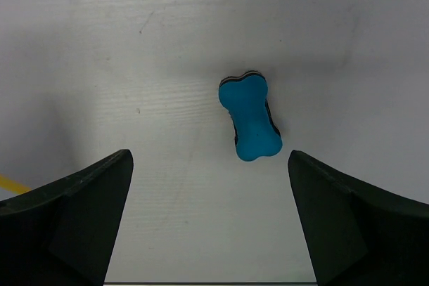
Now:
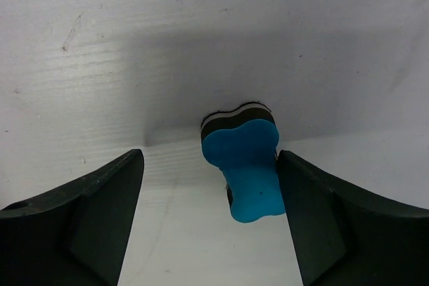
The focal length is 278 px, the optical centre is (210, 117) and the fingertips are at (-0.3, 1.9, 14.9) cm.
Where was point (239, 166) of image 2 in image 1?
[242, 110]
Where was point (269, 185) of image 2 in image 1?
[262, 129]
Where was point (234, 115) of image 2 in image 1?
[240, 78]
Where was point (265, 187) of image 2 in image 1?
[260, 130]
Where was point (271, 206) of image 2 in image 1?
[265, 147]
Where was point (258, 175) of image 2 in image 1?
[255, 119]
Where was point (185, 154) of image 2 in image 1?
[206, 108]
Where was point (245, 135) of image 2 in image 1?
[246, 86]
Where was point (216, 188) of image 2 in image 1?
[228, 140]
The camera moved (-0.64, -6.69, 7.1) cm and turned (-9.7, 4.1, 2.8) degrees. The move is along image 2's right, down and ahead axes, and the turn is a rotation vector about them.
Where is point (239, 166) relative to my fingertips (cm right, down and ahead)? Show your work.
Match in image 1: (242, 110)
Lens distortion: small
Without the rotation = (242, 110) rotated by (9.7, -4.1, -2.8) degrees = (221, 61)
Parallax in y = 61 - 166 = -105 px
Pixels from centre = 61 - 117 = -56 px
Depth = (focal length * move down - pixels from centre * move ahead) / parallax = (278 * (-6.69) - (-56) * 7.1) / (-105) = (-1859.82 - (-397.6)) / (-105) = -1462.22 / (-105) = 13.9 cm
Right of the camera = (x - centre x) * depth / focal length = (239 - 210) * 13.9 / 278 = 1.5 cm
Down from the camera = (y - centre y) * depth / focal length = (166 - 117) * 13.9 / 278 = 2.5 cm
Offset = (right, down, depth) - fingertips = (1.5, 2.5, 13.9) - (-0.3, 1.9, 14.9) = (1.8, 0.6, -1.0) cm
Is that point where the fingertips would close? yes
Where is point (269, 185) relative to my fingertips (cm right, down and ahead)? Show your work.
Match in image 1: (262, 129)
Lens distortion: small
Without the rotation = (262, 129) rotated by (9.7, -4.1, -2.8) degrees = (241, 80)
Parallax in y = 80 - 185 = -105 px
Pixels from centre = 80 - 117 = -37 px
Depth = (focal length * move down - pixels from centre * move ahead) / parallax = (278 * (-6.69) - (-37) * 7.1) / (-105) = (-1859.82 - (-262.7)) / (-105) = -1597.12 / (-105) = 15.2 cm
Right of the camera = (x - centre x) * depth / focal length = (269 - 210) * 15.2 / 278 = 3.2 cm
Down from the camera = (y - centre y) * depth / focal length = (185 - 117) * 15.2 / 278 = 3.7 cm
Offset = (right, down, depth) - fingertips = (3.2, 3.7, 15.2) - (-0.3, 1.9, 14.9) = (3.5, 1.8, 0.3) cm
Is that point where the fingertips would close? maybe
